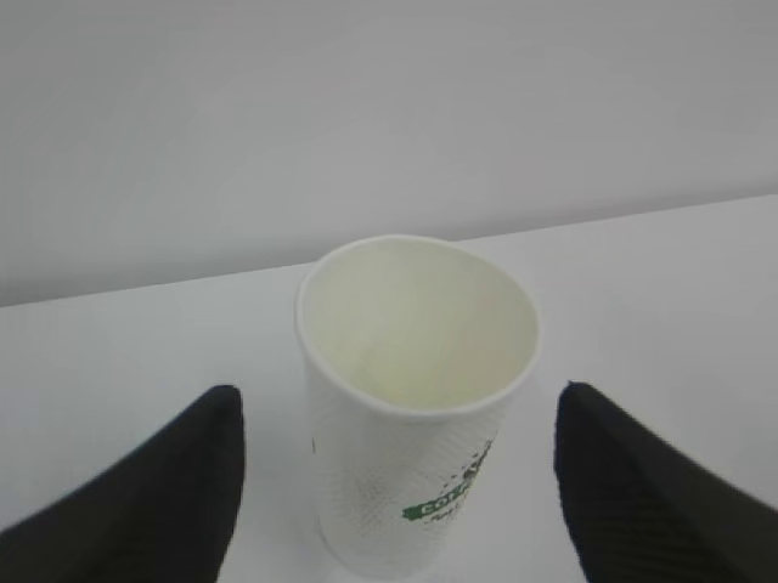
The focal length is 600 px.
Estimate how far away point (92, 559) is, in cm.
6.5
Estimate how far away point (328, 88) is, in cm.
35.4
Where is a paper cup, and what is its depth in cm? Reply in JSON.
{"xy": [419, 334], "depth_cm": 25.0}
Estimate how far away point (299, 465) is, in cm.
28.2
